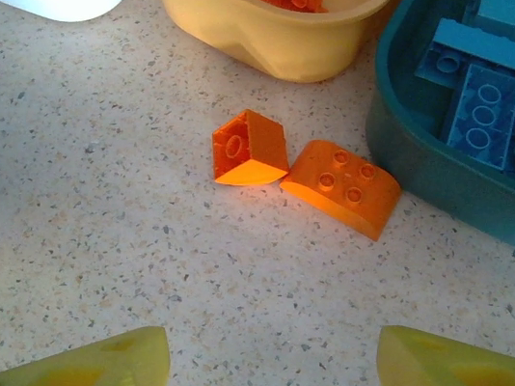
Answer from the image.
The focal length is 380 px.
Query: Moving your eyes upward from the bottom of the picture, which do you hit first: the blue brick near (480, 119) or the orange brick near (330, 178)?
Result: The orange brick
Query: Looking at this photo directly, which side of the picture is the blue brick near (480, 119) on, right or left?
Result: Right
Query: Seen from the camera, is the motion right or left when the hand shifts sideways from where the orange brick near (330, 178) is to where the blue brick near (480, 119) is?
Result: Right
